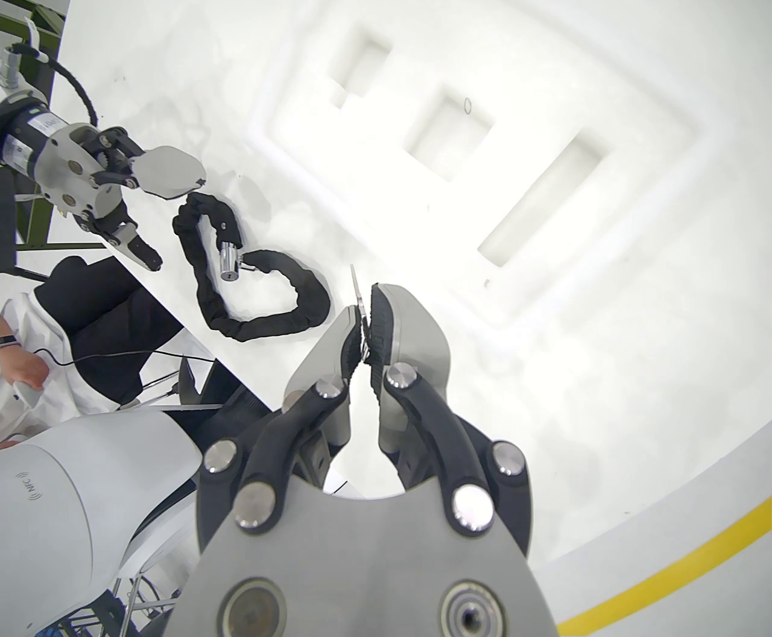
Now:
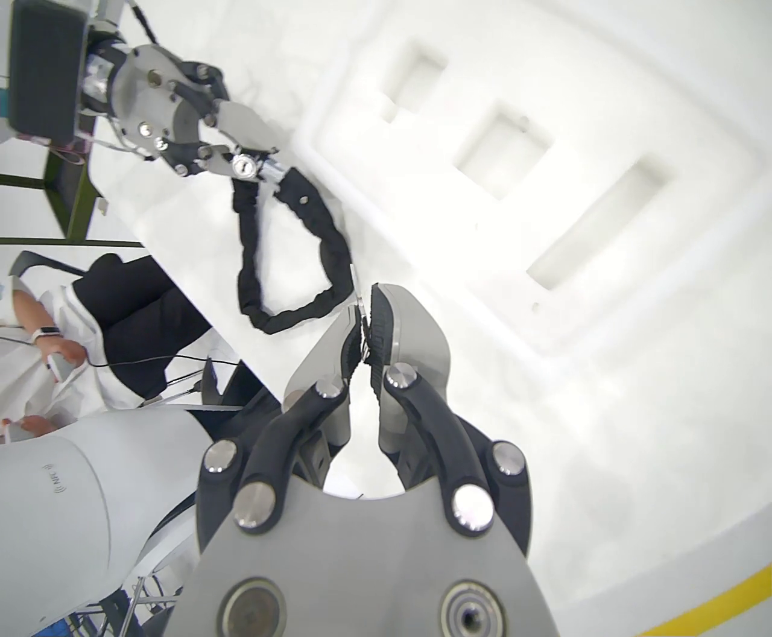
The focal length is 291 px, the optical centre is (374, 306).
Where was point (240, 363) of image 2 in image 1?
[216, 361]
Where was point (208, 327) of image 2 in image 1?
[181, 327]
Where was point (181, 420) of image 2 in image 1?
[158, 421]
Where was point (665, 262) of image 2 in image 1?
[604, 233]
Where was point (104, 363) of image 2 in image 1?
[73, 370]
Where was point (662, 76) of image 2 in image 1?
[596, 53]
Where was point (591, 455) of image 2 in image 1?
[551, 421]
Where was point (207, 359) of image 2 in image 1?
[182, 357]
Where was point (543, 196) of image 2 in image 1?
[490, 176]
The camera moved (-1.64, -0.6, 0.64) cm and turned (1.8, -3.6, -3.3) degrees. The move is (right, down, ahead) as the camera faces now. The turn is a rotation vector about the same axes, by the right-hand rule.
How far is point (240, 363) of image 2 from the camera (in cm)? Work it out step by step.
In image 1: (216, 361)
Lens distortion: small
Corrected for the turn = (216, 361) rotated by (-1.8, 3.6, 3.3) degrees = (235, 360)
Disparity in x = 235 − 240 = -5 px, too small to triangulate
Depth ≈ 75.7 cm
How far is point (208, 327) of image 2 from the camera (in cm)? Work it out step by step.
In image 1: (181, 327)
Lens distortion: small
Corrected for the turn = (181, 327) rotated by (-1.8, 3.6, 3.3) degrees = (205, 325)
Disparity in x = 205 − 208 = -3 px, too small to triangulate
Depth ≈ 79.0 cm
